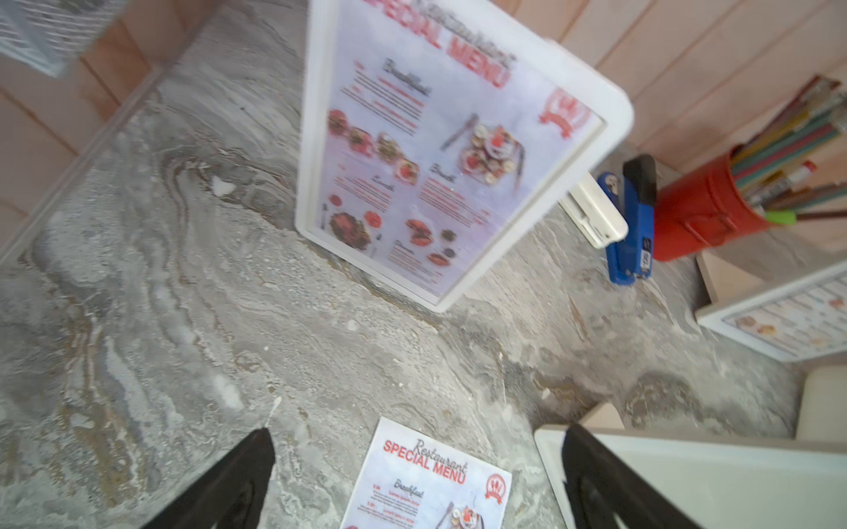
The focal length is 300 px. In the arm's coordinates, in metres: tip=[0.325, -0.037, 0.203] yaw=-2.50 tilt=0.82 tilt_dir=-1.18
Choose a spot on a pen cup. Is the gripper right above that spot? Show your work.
Pen cup: at (701, 215)
Where the gripper would land: (362, 396)
Gap right in the image: about 0.354 m
Gap up in the image: about 0.173 m
Image right, in the arm's axes = (cos(yaw), sin(yaw)) = (cos(-2.50), sin(-2.50)) = (-0.801, -0.598)
Image up, in the arm's axes = (-sin(yaw), cos(yaw)) = (0.598, -0.801)
Move = gap right * image right + gap up * image up = 0.354 * (-0.801, -0.598) + 0.173 * (0.598, -0.801) = (-0.180, -0.350) m
Goal = tip + move = (0.325, -0.037) + (-0.180, -0.350) = (0.145, -0.387) m
Length of the move = sqrt((-0.180)^2 + (-0.350)^2) = 0.394 m
Lined up (within 0.02 m)? 0.394 >= 0.02, so no
